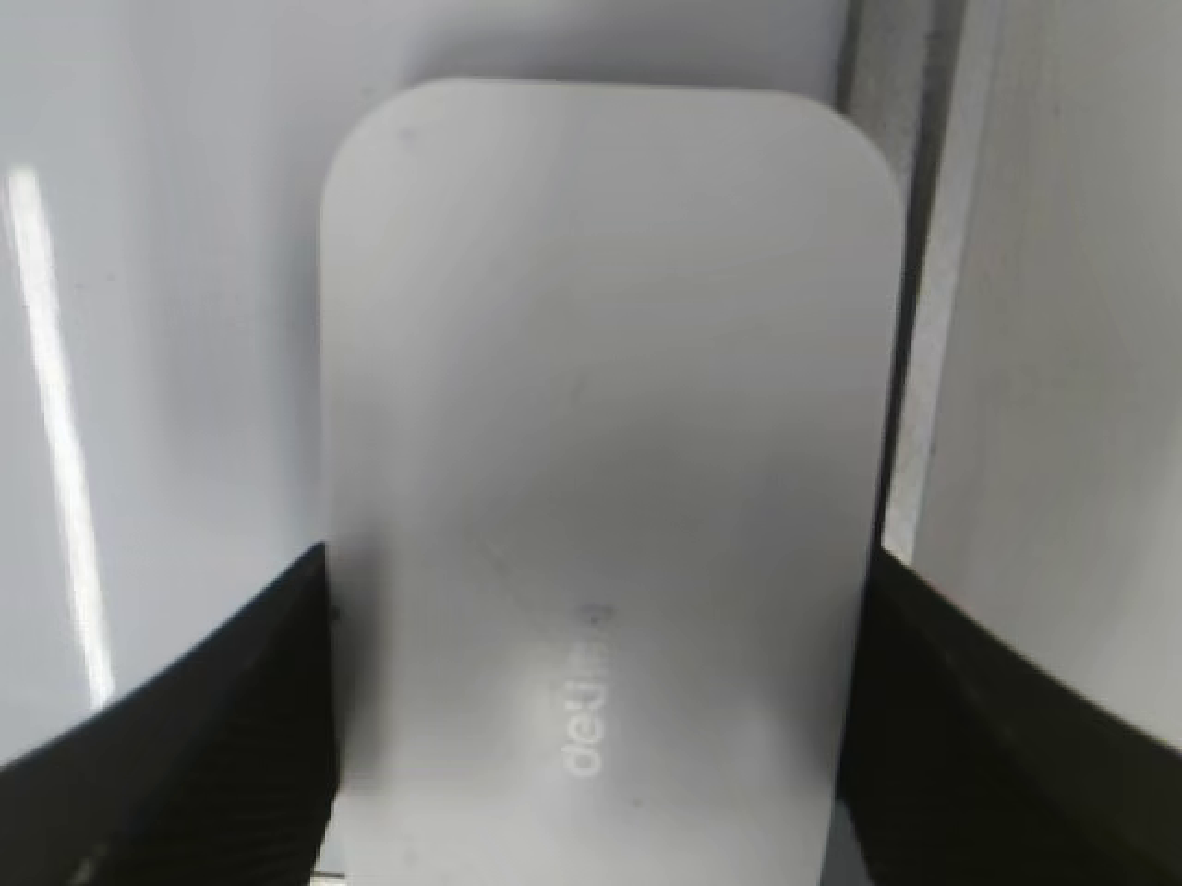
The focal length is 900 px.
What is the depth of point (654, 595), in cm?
10.0
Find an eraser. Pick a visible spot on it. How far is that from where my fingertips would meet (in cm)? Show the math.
Where the fingertips would meet: at (586, 599), depth ~ 12.1 cm
Eraser: at (601, 462), depth ~ 9.6 cm
Ahead = object depth - fingertip depth = 9.6 - 12.1 = -2.5 cm
Right of the fingertips ~ 0.2 cm
Down from the fingertips ~ -2.0 cm
Distance = sqrt(ahead**2 + right**2 + down**2) = sqrt((-2.5)**2 + 0.2**2 + (-2.0)**2) = 3.2 cm
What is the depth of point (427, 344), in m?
0.094
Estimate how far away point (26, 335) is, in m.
0.139
